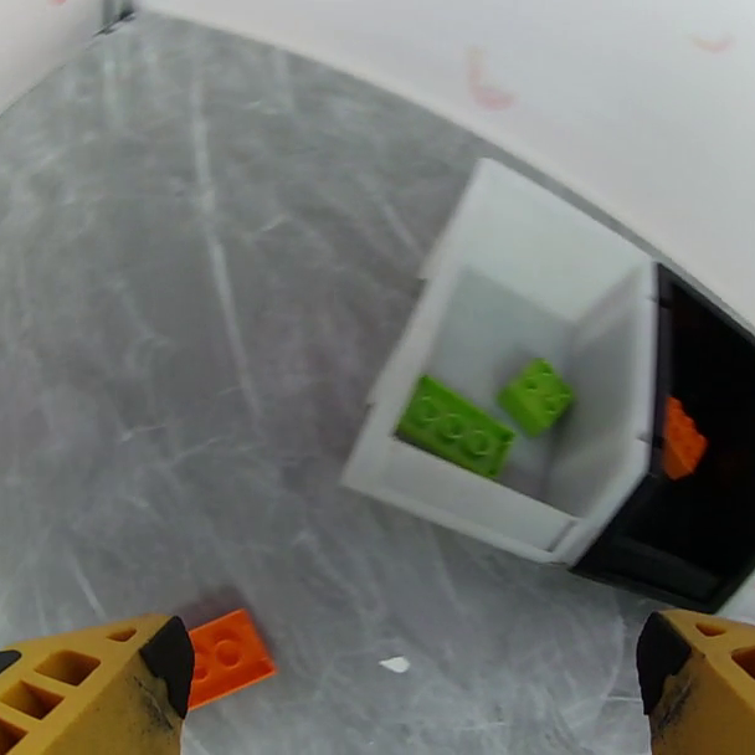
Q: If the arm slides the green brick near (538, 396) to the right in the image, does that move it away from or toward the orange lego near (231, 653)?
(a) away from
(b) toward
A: (a)
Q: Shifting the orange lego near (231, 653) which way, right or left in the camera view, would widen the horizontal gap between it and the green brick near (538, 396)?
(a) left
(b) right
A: (a)
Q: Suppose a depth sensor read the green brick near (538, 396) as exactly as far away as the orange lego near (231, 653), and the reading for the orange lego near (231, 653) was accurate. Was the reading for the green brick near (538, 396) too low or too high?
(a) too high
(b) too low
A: (b)
